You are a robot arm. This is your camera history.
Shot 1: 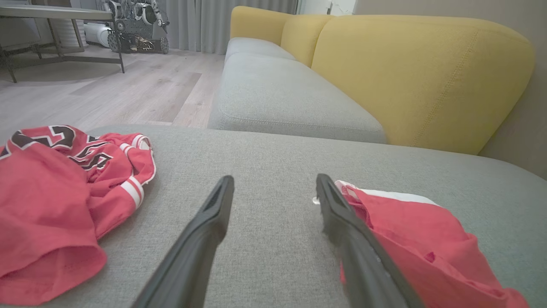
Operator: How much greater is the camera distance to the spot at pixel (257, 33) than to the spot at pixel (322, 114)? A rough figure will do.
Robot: 1895 mm
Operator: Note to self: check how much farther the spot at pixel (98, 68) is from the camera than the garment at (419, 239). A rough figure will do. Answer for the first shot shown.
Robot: 1666 mm
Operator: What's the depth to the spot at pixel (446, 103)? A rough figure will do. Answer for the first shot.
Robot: 570 mm
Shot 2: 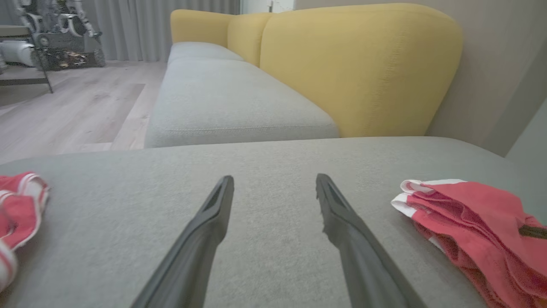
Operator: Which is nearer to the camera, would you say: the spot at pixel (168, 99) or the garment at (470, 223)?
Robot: the garment at (470, 223)
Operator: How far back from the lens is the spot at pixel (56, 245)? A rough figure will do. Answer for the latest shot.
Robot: 176 mm
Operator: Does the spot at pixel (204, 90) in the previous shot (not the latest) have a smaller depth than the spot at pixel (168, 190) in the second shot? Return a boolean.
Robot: false
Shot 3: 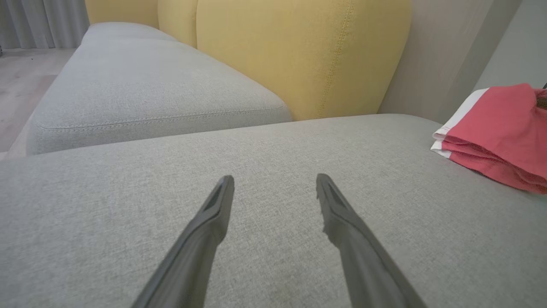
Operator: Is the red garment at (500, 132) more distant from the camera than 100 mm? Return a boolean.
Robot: true
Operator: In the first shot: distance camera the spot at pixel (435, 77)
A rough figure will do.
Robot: 571 mm
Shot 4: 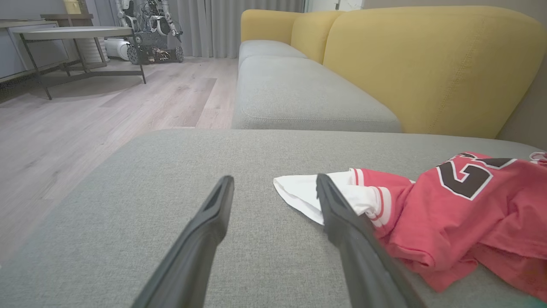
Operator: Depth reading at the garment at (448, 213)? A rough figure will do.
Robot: 205 mm
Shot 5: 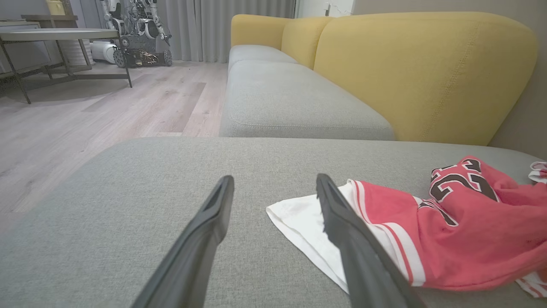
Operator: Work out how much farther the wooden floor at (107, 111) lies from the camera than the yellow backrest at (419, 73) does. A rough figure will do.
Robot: 748 mm
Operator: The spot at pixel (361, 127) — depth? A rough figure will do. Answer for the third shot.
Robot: 378 mm
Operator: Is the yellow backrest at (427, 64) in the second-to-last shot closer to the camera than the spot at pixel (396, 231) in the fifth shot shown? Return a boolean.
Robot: false
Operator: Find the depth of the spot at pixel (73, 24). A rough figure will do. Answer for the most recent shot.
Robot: 2133 mm
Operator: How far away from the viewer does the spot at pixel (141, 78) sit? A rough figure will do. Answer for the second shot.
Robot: 2135 mm
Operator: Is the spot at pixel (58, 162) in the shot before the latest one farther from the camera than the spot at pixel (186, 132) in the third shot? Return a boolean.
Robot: true
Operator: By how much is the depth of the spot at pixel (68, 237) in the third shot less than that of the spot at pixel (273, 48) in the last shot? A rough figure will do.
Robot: 2310 mm
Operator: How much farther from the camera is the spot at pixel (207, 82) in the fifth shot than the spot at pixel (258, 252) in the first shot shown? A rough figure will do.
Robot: 2064 mm
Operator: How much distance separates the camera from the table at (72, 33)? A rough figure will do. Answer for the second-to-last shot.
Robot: 1388 mm
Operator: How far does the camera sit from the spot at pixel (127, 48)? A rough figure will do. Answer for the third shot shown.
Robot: 773 mm
